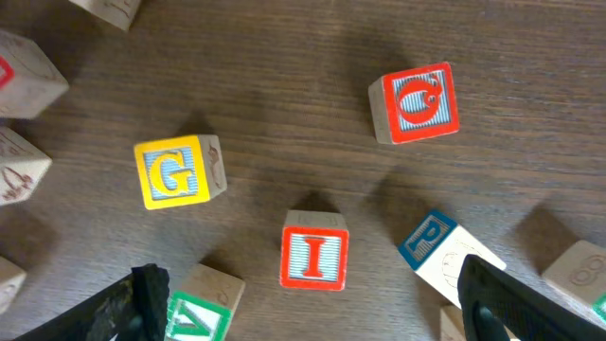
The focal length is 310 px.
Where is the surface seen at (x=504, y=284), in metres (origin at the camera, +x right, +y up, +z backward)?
(0.048, -0.027, -0.073)

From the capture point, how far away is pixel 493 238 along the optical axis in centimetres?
17.0

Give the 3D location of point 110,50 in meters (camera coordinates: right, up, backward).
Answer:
(-0.105, 0.065, -0.165)

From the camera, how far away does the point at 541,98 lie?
16.3cm

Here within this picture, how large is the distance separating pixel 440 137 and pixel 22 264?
0.823 feet

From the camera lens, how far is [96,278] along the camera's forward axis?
0.586 feet

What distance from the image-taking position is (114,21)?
0.160 m

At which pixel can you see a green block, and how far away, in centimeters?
(204, 318), 14.7 centimeters

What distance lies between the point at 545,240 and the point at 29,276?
298mm

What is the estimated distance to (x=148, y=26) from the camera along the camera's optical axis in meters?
0.163

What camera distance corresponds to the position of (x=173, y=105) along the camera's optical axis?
0.547 feet

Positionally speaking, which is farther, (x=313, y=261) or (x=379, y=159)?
(x=379, y=159)

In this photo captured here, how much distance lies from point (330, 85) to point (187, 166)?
83mm

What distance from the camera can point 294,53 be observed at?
0.162 meters

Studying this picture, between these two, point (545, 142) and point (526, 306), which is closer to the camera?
point (526, 306)

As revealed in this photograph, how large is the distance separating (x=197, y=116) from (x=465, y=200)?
0.154 meters

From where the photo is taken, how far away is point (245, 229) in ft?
0.568
